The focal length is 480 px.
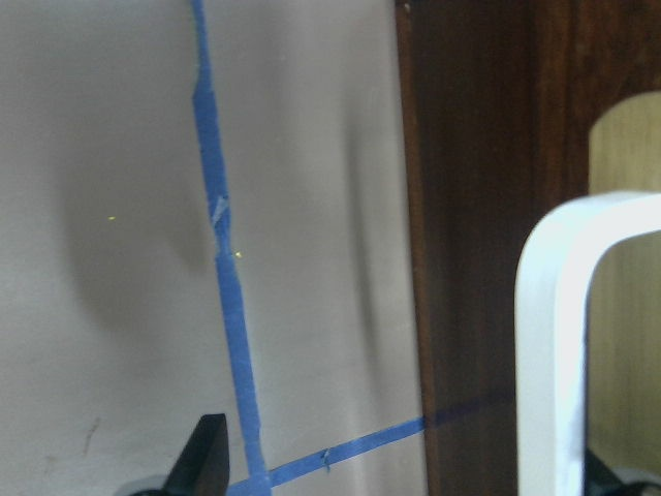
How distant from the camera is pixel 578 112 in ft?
0.52

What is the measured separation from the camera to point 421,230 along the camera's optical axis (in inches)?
10.36

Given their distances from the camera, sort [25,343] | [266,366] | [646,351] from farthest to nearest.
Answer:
[266,366]
[25,343]
[646,351]

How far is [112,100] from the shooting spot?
206 mm

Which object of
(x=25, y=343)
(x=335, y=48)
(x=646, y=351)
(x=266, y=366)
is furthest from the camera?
(x=266, y=366)

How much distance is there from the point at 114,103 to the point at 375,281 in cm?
15.7

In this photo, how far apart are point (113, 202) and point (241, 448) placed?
14.6 cm

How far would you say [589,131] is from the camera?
0.16 m

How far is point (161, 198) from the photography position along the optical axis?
0.726ft

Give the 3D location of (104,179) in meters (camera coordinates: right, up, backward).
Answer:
(-0.102, 0.030, -0.211)

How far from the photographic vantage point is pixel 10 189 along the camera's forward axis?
0.650ft

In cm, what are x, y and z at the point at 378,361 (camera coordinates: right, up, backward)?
(2.3, -6.7, -28.5)

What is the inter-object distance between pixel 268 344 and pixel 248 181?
86 mm

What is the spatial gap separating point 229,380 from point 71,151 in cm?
13.2

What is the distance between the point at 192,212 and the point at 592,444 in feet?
0.61

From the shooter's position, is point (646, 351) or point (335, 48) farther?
point (335, 48)

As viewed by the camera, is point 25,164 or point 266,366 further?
point 266,366

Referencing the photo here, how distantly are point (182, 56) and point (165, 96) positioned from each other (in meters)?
0.02

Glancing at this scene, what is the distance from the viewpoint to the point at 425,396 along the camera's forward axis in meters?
0.30

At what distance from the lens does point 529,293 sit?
151 millimetres

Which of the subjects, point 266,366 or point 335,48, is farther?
point 266,366

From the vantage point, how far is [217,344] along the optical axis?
245mm

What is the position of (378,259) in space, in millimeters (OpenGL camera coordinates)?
(22, -7, -271)
